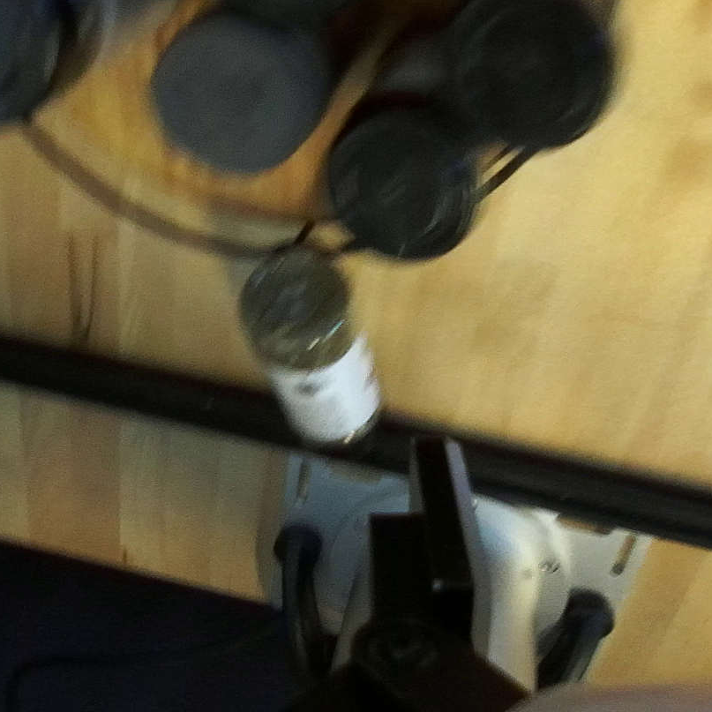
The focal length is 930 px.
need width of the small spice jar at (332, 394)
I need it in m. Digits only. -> 0.039
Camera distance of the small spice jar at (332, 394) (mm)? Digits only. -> 379
